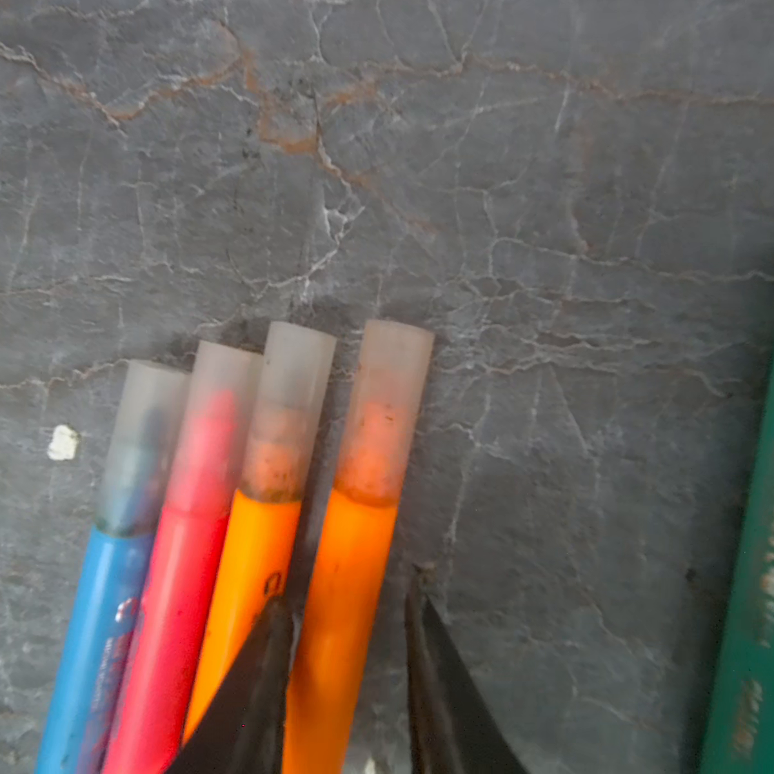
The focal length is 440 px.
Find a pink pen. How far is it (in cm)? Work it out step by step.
Position in the image: (149, 718)
Opposite edges: (152, 557), (216, 571)
Size in pixels = sqrt((216 - 152)**2 + (571 - 557)**2) = 66 px
True size ~ 1.4 cm
Depth = focal length * true size / size in pixels = 440 * 1.4 / 66 = 9.3 cm
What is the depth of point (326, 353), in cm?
9.7
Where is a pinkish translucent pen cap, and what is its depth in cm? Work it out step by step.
Position in the image: (300, 347)
Opposite edges: (267, 502), (304, 327)
Size in pixels = sqrt((304 - 267)**2 + (502 - 327)**2) = 179 px
True size ~ 3.6 cm
Depth = focal length * true size / size in pixels = 440 * 3.6 / 179 = 8.8 cm
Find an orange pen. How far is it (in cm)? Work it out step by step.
Position in the image: (351, 557)
Opposite edges: (319, 543), (387, 558)
Size in pixels = sqrt((387 - 319)**2 + (558 - 543)**2) = 70 px
True size ~ 1.4 cm
Depth = focal length * true size / size in pixels = 440 * 1.4 / 70 = 8.8 cm
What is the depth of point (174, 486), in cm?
9.6
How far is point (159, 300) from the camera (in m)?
0.110
